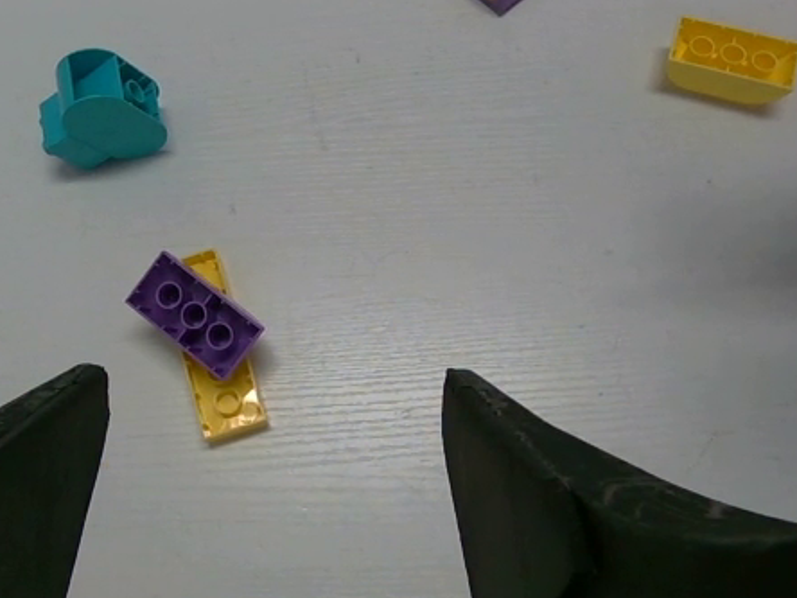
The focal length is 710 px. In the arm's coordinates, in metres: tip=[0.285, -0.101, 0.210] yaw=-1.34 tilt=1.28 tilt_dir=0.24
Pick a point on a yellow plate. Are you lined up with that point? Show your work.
Yellow plate: at (225, 403)
Going straight down, the gripper lands at: (306, 498)
Offset right in the picture ≈ -0.040 m
Offset up in the picture ≈ 0.044 m
Picture right, in the arm's axes = (cos(yaw), sin(yaw)) = (cos(-1.34), sin(-1.34)) = (0.229, -0.973)
Picture up, in the arm's axes = (-sin(yaw), cos(yaw)) = (0.973, 0.229)
Move = offset right × picture right + offset up × picture up = -0.040 × (0.229, -0.973) + 0.044 × (0.973, 0.229) = (0.034, 0.049) m
New position = tip + move = (0.285, -0.101) + (0.034, 0.049) = (0.319, -0.052) m
Distance to move = √(0.034² + 0.049²) = 0.060 m
Lined up (within 0.02 m)? 0.060 ≥ 0.02, so no
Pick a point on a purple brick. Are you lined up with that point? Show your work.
Purple brick: at (196, 313)
Going straight down, the gripper lands at: (306, 498)
Offset right in the picture ≈ -0.052 m
Offset up in the picture ≈ 0.084 m
Picture right, in the arm's axes = (cos(yaw), sin(yaw)) = (cos(-1.34), sin(-1.34)) = (0.229, -0.973)
Picture up, in the arm's axes = (-sin(yaw), cos(yaw)) = (0.973, 0.229)
Move = offset right × picture right + offset up × picture up = -0.052 × (0.229, -0.973) + 0.084 × (0.973, 0.229) = (0.070, 0.070) m
New position = tip + move = (0.285, -0.101) + (0.070, 0.070) = (0.355, -0.031) m
Distance to move = √(0.070² + 0.070²) = 0.099 m
Lined up (within 0.02 m)? 0.099 ≥ 0.02, so no
